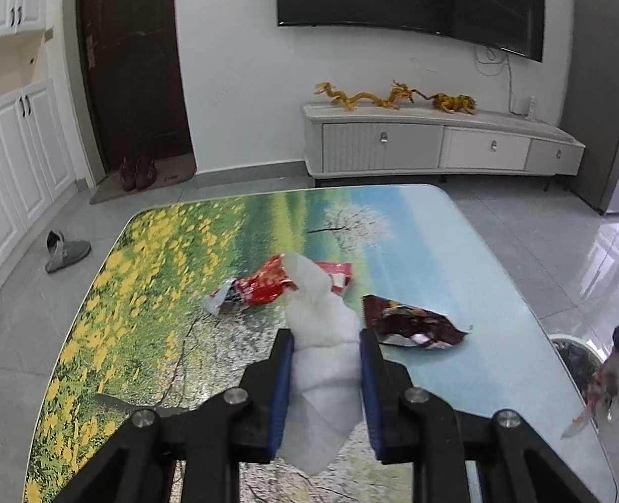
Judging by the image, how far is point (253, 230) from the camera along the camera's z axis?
1.486 ft

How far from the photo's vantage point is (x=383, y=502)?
169mm

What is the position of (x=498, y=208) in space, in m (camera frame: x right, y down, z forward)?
(0.974, -0.228, 1.373)

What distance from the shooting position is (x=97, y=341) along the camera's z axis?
296 millimetres

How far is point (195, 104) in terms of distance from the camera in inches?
53.98

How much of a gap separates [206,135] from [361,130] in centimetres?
80.9

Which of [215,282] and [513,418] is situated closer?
[513,418]

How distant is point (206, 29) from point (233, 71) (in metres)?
0.269

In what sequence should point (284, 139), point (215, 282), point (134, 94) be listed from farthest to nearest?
point (134, 94)
point (284, 139)
point (215, 282)

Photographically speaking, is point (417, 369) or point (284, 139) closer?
point (417, 369)

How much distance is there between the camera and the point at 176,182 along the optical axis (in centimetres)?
173.8

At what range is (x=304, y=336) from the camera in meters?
0.110

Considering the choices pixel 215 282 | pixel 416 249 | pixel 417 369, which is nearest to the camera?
pixel 417 369

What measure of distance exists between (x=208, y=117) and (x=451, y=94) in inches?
52.07

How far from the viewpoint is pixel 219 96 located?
1.362m

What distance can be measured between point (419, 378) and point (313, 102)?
1459mm

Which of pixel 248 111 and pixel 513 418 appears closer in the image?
pixel 513 418

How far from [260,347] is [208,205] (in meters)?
0.316

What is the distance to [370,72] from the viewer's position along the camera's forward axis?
1.348m

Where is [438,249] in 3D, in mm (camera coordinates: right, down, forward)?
(176, -3, 397)

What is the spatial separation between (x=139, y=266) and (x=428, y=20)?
1600mm

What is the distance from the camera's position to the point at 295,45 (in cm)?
123.9

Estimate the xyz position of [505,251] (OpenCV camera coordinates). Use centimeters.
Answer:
(81.6, -0.2, 110.3)
